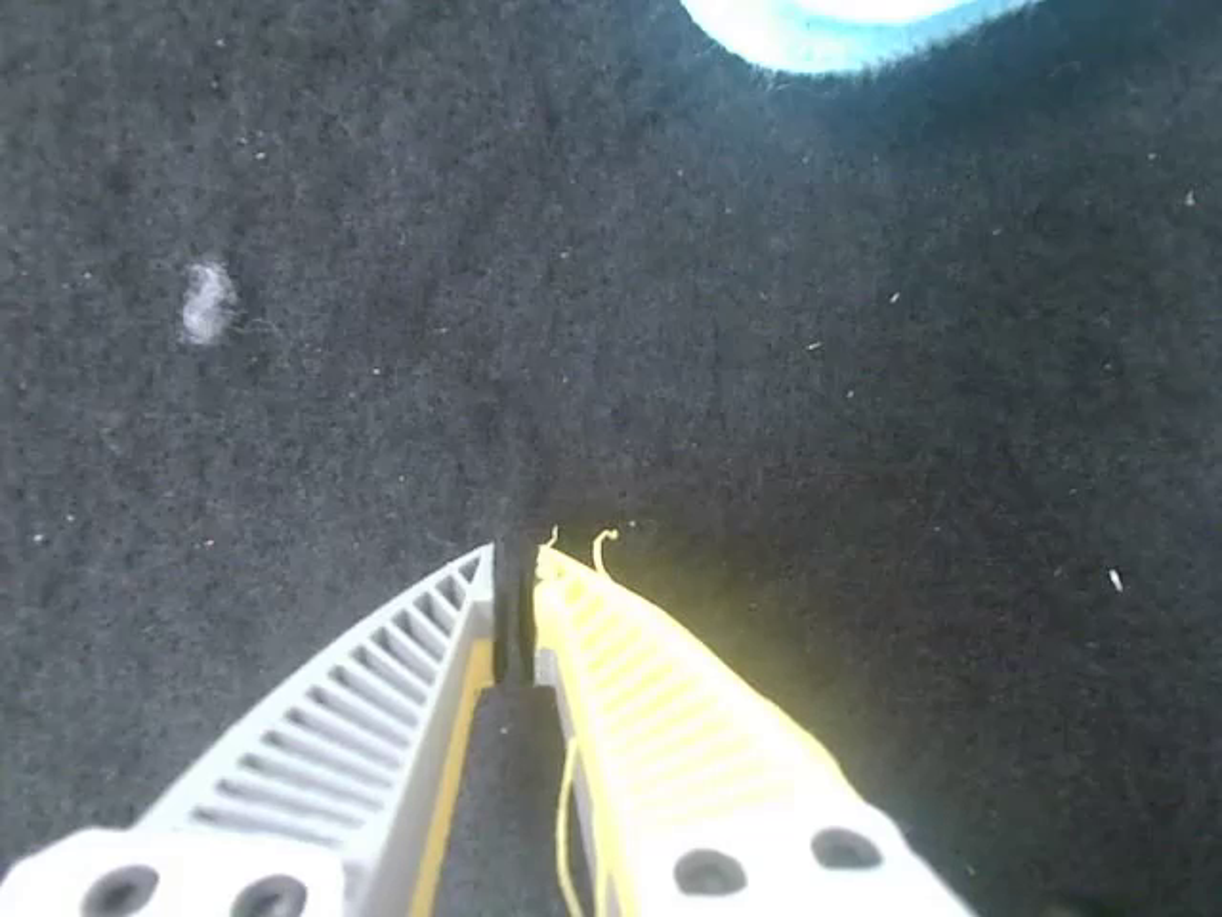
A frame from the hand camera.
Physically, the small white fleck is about 0.015 m in length.
